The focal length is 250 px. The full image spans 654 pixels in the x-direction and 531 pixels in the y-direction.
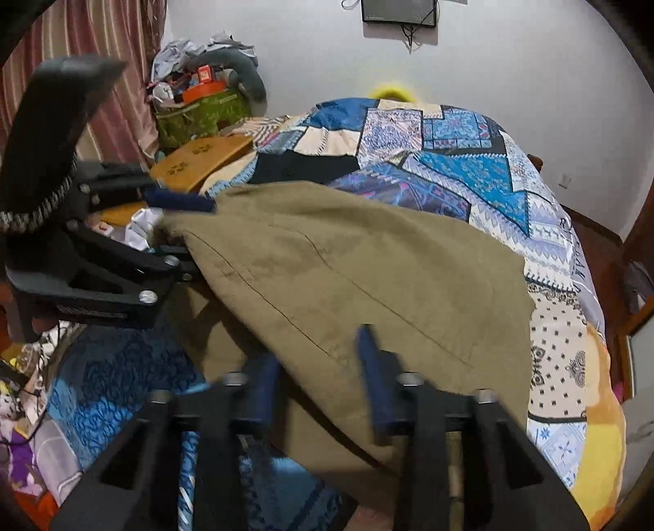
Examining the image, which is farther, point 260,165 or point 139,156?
point 139,156

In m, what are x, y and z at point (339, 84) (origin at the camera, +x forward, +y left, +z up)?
(1.237, -0.119, 1.143)

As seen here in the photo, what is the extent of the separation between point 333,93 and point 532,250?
148.6cm

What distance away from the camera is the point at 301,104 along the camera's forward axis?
4.647ft

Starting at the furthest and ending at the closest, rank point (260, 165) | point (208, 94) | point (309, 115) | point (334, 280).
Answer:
point (208, 94)
point (309, 115)
point (260, 165)
point (334, 280)

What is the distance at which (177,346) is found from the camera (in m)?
0.146

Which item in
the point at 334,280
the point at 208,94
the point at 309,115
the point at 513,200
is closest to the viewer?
the point at 334,280

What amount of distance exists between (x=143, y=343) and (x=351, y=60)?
5.336 feet

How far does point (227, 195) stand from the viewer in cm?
22.7

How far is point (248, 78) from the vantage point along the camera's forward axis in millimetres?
1245

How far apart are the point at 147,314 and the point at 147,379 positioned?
73 mm

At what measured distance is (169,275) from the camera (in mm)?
109

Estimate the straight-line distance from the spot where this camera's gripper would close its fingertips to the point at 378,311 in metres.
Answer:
0.039

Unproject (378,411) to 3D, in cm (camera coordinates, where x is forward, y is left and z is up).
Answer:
(6.8, -1.8, -4.4)

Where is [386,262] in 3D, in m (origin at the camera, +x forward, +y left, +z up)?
(0.175, -0.047, 0.006)

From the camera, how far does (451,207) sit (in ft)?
1.021

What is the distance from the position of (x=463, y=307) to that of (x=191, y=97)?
1685 millimetres

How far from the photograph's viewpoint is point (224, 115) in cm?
130.4

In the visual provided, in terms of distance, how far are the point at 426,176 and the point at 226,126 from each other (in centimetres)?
113.8

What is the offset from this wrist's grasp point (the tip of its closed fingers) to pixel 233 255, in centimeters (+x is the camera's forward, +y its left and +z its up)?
(0.9, 5.0, 4.5)

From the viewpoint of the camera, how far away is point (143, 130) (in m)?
1.247

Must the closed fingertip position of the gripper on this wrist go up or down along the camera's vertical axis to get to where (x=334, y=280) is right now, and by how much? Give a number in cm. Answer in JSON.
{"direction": "up", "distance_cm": 3.1}

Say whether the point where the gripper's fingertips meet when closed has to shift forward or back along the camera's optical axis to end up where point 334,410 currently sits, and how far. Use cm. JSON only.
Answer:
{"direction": "back", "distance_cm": 2.9}

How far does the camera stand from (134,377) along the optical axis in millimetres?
125

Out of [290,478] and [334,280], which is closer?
[290,478]

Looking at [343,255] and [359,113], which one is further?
[359,113]

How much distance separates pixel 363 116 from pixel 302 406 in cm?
75.2
